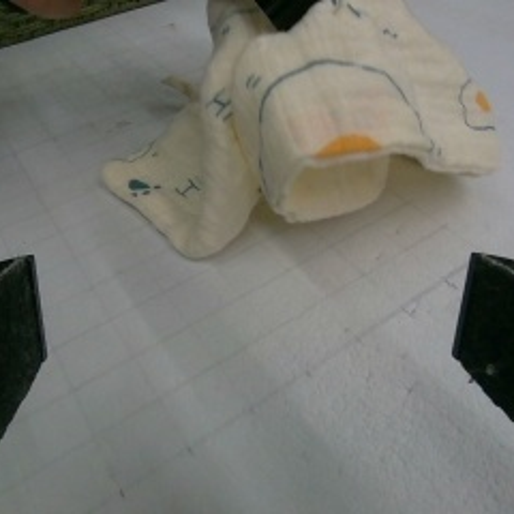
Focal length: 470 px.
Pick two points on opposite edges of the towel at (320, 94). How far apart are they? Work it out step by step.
Actual span ~ 15.0 cm
Opposite edges: (149, 146), (453, 55)
Apparent span = sqrt((453 - 149)**2 + (146 - 55)**2) = 317 px
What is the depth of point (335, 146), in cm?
15.6
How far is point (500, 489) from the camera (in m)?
0.131
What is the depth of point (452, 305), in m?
0.174
